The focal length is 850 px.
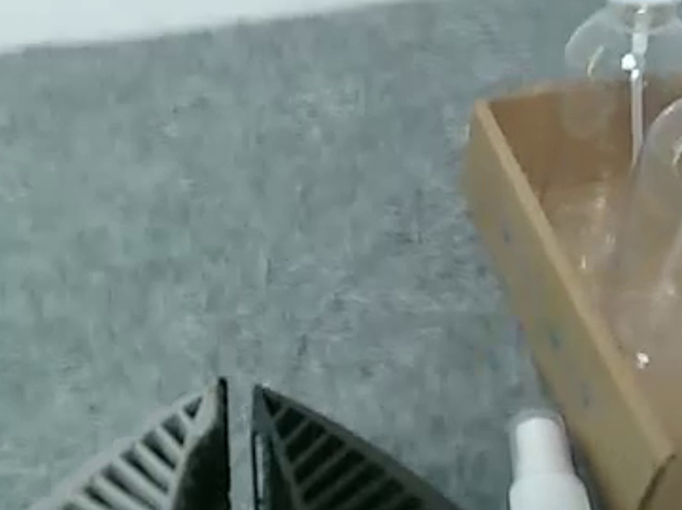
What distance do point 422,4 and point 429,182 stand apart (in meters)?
0.119

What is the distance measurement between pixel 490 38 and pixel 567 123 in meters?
0.103

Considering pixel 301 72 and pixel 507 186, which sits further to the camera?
pixel 301 72

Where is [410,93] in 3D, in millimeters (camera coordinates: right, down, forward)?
(30, -69, 367)

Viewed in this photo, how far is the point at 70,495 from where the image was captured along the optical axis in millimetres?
98

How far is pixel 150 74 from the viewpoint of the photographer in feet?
1.273

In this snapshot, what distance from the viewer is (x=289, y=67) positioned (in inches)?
15.14

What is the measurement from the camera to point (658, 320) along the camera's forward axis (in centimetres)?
28.5

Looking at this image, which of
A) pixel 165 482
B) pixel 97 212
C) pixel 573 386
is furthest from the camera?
pixel 97 212

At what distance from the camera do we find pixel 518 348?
0.928 ft

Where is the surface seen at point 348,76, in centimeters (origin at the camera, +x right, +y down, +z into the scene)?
(0.3, -7.9, 37.7)

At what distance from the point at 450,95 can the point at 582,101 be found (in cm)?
8.7

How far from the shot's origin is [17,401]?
0.918ft

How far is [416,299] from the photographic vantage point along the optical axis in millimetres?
297

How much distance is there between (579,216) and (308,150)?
0.361 feet

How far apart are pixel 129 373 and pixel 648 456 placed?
164mm

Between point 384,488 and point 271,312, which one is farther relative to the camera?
point 271,312

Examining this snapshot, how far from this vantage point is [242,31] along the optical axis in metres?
0.405

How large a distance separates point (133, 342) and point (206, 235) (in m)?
0.053

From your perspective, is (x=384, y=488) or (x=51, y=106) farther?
(x=51, y=106)

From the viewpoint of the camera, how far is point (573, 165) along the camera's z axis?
1.030ft

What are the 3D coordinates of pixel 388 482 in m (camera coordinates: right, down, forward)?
(0.006, 0.028, 0.106)

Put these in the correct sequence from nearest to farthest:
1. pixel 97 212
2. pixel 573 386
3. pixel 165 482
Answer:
pixel 165 482
pixel 573 386
pixel 97 212
